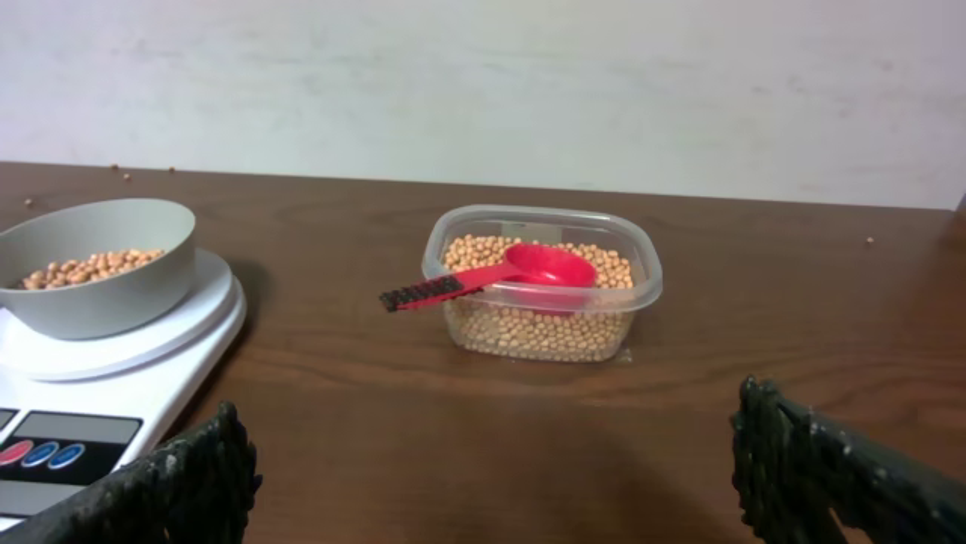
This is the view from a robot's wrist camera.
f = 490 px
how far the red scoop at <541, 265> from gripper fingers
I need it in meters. 0.251 m
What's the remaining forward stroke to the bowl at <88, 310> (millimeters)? 168 mm
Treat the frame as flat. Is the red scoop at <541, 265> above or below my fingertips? above
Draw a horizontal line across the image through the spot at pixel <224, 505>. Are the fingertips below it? no
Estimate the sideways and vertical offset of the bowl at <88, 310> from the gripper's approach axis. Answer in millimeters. 223 mm to the left, 65 mm down
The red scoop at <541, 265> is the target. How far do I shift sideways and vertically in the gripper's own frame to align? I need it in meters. 0.042 m to the right, 0.067 m down
